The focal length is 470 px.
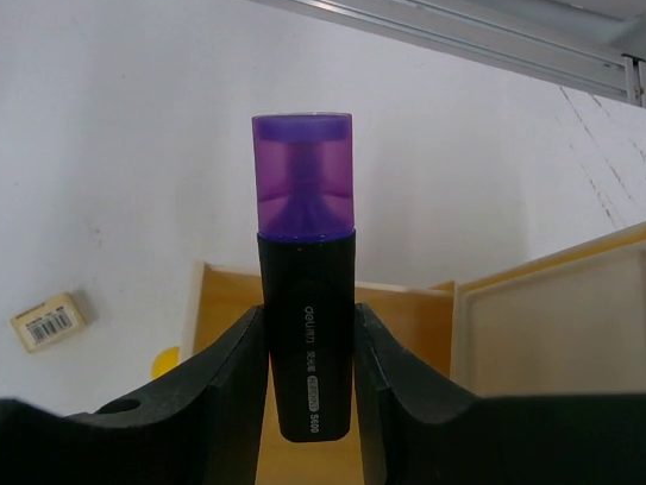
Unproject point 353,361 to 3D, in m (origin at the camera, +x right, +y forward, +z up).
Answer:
(0.009, 0.143, -0.037)

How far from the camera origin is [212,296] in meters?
0.157

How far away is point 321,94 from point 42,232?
0.703 feet

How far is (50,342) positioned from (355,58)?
0.966 feet

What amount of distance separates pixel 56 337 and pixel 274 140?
0.215m

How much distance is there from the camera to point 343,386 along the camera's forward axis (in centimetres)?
14.3

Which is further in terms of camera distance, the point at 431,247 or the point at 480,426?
the point at 431,247

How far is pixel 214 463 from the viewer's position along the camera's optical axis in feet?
0.249

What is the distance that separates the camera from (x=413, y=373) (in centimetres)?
8.9

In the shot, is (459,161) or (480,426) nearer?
(480,426)

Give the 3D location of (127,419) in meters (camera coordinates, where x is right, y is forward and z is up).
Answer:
(-0.027, 0.064, -0.024)

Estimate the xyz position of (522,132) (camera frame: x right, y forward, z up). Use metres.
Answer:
(0.172, 0.404, 0.095)

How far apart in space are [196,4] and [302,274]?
1.002ft

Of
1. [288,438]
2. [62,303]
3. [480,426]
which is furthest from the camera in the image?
[62,303]

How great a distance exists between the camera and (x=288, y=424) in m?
0.143

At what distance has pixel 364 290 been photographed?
0.171 m

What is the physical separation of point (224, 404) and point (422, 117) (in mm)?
339

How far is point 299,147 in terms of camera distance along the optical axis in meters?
0.118

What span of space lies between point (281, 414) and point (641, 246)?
0.107 metres

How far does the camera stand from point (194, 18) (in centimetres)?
34.9

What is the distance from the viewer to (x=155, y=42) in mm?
336

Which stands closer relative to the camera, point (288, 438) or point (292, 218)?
point (292, 218)

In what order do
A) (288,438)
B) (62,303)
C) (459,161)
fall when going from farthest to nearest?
(459,161) → (62,303) → (288,438)
